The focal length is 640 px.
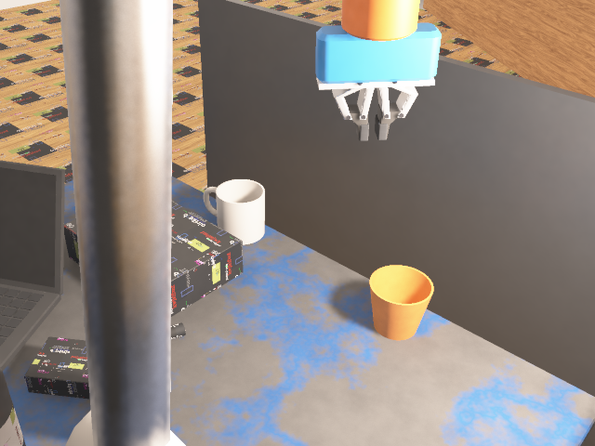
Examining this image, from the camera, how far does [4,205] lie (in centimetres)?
93.2

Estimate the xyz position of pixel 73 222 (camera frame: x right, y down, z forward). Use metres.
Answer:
(-0.355, -0.001, 1.014)

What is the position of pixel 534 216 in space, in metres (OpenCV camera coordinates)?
(0.377, -0.011, 1.020)

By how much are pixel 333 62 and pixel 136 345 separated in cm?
30.6

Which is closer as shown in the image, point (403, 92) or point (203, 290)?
point (403, 92)

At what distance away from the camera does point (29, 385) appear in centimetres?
79.7

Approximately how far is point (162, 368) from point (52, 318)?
468mm

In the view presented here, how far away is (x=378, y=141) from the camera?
1.167m

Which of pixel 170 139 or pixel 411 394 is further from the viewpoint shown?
pixel 411 394

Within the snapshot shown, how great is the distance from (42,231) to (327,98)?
567 millimetres

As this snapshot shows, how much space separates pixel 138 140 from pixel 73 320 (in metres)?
0.587

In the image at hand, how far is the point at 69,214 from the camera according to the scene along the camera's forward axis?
115.1 centimetres

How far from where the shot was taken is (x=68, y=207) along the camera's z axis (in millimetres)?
1169

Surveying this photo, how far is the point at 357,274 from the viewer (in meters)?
1.030

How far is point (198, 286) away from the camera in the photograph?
951 millimetres

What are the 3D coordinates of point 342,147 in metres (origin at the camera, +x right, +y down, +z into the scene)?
(0.087, -0.146, 1.231)

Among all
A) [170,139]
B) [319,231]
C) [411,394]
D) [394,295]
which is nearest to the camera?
[170,139]

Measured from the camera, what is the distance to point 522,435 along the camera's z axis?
0.776 m

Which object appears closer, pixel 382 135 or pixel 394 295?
pixel 382 135

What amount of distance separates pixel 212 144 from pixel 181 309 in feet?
2.092

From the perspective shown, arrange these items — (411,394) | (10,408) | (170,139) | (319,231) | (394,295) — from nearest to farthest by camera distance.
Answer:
(170,139)
(10,408)
(411,394)
(394,295)
(319,231)

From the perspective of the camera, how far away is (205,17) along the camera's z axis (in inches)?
52.66

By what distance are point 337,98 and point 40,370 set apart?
1.650ft
